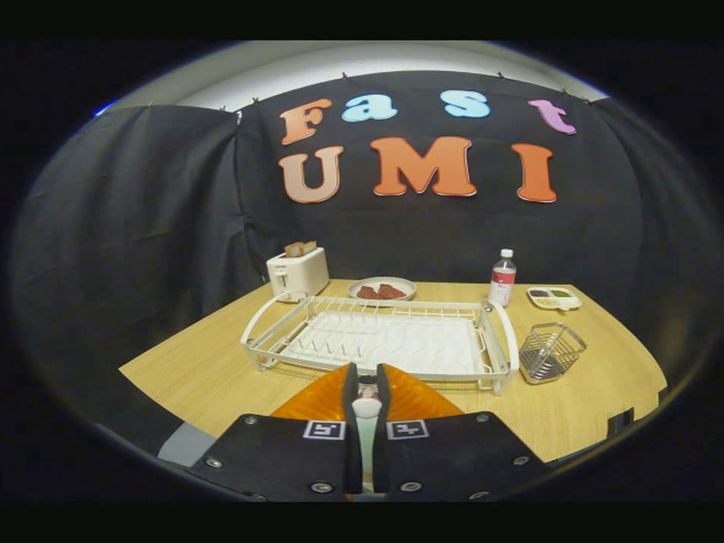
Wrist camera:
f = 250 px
<question>How much distance separates the camera from the white dish rack at (382, 338)?</question>
<answer>475 millimeters</answer>
<question>How much distance separates the camera from the small sectioned tray at (553, 299)?</question>
<answer>533 millimeters</answer>
<question>Distance of the surface at (524, 213) from camera < 970 millimeters? Write 1 for yes and 0 for no.</question>
<answer>1</answer>
<question>Find the depth of the white toaster at (298, 273).</question>
<answer>680 millimeters</answer>
<question>What's the camera's distance to the surface at (170, 331)?</question>
<answer>818 millimeters</answer>
